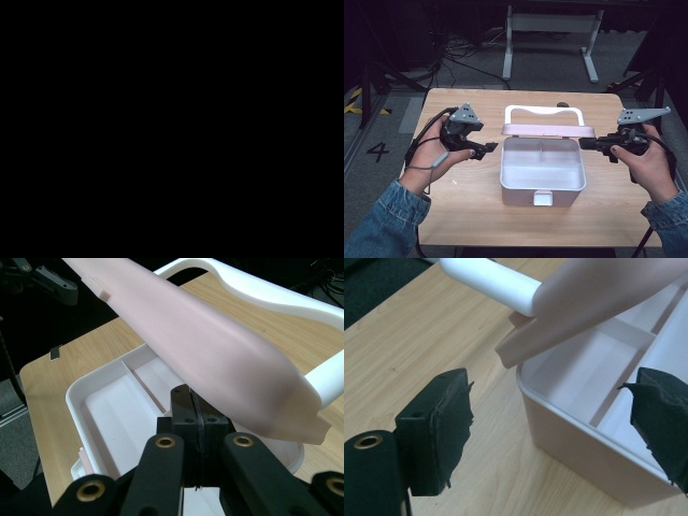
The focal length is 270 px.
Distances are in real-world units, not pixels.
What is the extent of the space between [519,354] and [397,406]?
0.838 feet

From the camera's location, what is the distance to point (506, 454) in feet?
1.014

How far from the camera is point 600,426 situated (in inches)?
7.63

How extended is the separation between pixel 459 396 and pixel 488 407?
25.2cm

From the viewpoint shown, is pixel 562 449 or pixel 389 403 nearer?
pixel 562 449

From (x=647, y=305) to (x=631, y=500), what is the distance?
0.195 meters

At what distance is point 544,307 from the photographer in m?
0.121

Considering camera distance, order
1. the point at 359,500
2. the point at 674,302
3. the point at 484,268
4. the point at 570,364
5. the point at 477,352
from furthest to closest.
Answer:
1. the point at 477,352
2. the point at 674,302
3. the point at 570,364
4. the point at 484,268
5. the point at 359,500

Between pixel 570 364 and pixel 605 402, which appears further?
pixel 570 364

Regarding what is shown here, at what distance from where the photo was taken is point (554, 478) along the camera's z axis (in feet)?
0.947

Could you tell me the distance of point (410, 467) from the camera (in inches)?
3.05

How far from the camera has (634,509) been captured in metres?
0.263

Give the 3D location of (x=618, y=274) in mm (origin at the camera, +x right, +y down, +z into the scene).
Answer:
(33, -36, 85)

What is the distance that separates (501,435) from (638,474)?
0.575ft

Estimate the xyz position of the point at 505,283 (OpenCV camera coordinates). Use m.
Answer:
(-0.005, -0.051, 0.132)

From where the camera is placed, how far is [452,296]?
46.2cm

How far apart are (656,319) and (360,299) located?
1.631m

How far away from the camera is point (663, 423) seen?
0.083 meters

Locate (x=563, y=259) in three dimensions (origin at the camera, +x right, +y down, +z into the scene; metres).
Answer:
(0.088, -0.234, 0.489)

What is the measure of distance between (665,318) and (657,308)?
1.5cm

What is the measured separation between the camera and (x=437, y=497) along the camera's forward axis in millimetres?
292

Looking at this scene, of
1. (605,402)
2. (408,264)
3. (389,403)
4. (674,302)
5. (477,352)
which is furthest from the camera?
(408,264)

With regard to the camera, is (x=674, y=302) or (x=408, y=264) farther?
(x=408, y=264)
